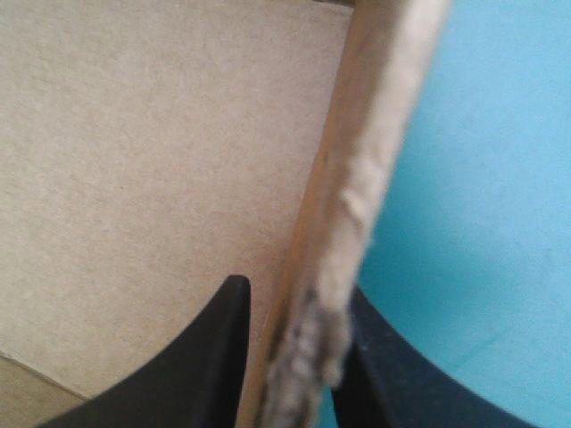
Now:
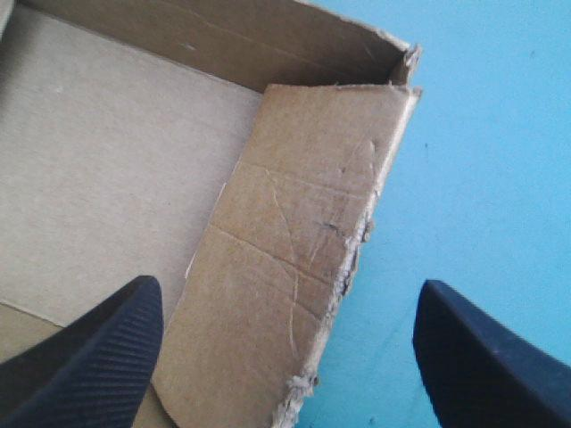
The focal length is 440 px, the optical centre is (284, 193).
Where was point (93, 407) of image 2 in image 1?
on the gripper
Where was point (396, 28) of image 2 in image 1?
out of view
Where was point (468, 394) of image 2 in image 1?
on the gripper
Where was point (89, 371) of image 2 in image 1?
on the gripper
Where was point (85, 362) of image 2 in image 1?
on the gripper
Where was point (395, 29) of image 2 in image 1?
out of view
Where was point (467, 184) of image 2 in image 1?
out of view
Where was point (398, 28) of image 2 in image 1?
out of view
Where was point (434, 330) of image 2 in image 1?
on the gripper
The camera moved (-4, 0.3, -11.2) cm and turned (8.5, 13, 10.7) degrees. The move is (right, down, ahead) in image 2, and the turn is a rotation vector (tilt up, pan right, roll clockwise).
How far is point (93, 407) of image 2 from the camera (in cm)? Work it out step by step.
Match in image 1: it moves with the camera, so can't triangulate
Estimated depth ≈ 8.3 cm
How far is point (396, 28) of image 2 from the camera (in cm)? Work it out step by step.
Match in image 1: out of view, so can't triangulate
Estimated depth ≈ 28.8 cm
